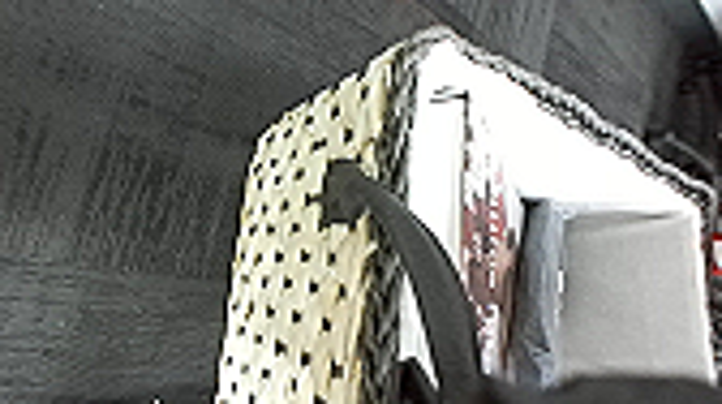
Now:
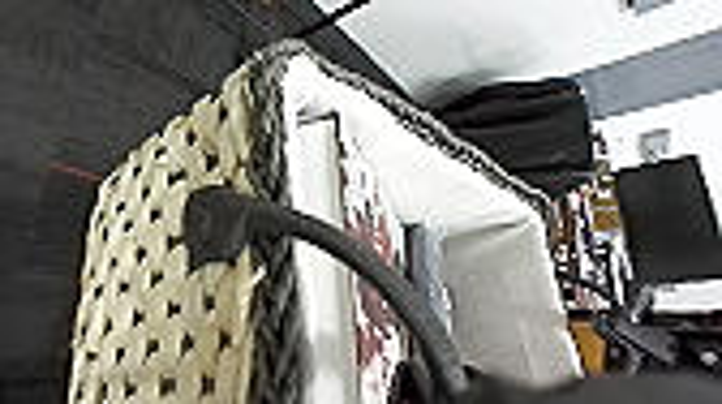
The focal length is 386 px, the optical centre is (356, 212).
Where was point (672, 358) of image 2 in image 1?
out of view
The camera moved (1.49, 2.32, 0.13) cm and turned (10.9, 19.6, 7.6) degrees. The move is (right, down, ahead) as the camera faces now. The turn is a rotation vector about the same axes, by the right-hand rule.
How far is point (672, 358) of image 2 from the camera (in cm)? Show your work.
Same point in image 1: out of view, so can't triangulate
Depth ~ 33.9 cm
